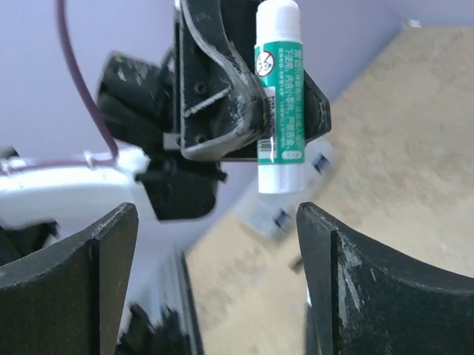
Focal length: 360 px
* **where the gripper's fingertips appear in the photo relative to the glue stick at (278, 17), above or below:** below
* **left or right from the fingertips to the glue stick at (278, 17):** right
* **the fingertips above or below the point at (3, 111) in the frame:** below
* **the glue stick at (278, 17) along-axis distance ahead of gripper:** 5.5 cm
